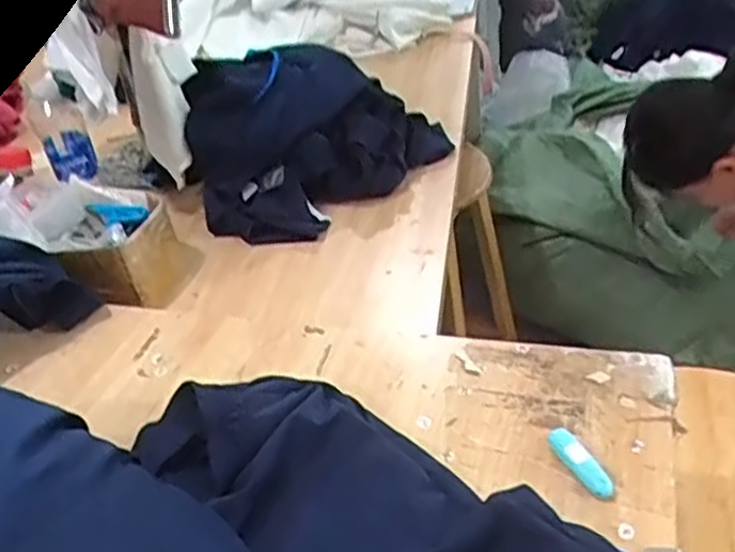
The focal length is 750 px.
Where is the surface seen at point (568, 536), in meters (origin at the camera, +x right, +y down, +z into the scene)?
(0.135, 0.174, 0.505)

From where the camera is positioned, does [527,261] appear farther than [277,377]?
Yes

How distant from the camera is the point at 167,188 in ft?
3.470

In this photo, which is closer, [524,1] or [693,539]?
[693,539]

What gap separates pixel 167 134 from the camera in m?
0.965

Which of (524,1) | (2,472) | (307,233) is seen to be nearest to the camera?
(2,472)

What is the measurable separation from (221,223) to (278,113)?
157 mm

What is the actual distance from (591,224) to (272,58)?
2.440ft

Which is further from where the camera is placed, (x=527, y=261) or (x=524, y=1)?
(x=524, y=1)

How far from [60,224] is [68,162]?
121 mm

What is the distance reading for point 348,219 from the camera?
96.5cm

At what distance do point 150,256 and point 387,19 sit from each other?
28.77 inches

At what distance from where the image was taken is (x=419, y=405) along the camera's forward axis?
2.139ft

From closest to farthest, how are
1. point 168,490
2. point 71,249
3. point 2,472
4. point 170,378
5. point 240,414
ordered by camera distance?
point 2,472 → point 168,490 → point 240,414 → point 170,378 → point 71,249

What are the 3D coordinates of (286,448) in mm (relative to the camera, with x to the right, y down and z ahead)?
(-62, 132, 578)

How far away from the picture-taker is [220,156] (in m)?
0.970

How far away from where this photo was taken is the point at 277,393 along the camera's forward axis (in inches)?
24.84

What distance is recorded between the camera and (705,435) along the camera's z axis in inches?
32.45

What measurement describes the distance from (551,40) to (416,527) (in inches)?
86.45

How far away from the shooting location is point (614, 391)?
2.084 ft

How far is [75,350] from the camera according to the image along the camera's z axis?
76.1 cm

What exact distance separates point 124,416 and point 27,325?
0.186 meters

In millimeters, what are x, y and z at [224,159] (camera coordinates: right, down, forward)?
(-183, -149, 969)
